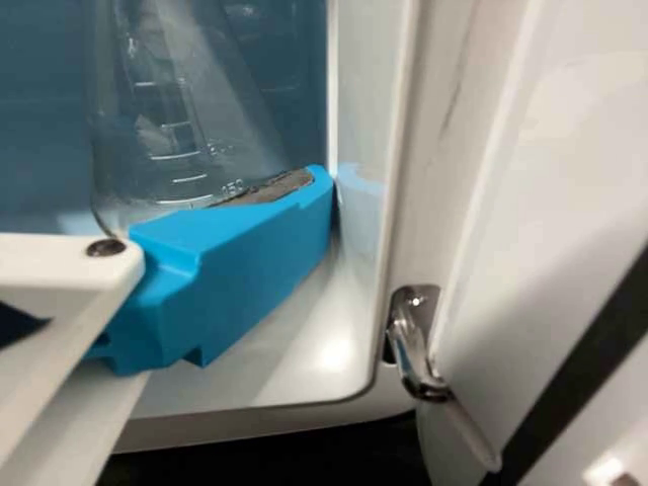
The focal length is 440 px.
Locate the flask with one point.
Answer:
(187, 112)

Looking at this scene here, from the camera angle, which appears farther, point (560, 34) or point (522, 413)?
point (522, 413)

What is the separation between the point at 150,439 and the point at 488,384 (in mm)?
115

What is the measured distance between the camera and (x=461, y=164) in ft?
0.26

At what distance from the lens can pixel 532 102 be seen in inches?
2.39

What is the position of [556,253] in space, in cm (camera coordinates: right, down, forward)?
(3.4, 0.1, 6.3)

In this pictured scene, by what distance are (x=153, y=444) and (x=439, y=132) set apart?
0.459 ft

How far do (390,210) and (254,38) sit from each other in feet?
0.67

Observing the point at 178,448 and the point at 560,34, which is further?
the point at 178,448

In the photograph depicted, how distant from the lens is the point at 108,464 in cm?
15.2

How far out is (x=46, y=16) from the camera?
237 mm

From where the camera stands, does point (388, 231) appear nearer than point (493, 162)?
No

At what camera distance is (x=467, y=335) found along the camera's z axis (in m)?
0.09

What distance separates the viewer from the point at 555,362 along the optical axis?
6.9 centimetres

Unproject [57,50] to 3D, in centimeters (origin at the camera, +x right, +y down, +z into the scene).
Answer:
(-14.6, -10.8, 24.7)

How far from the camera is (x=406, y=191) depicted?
0.09 m

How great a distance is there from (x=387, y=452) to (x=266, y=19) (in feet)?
0.74

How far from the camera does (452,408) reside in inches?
4.18
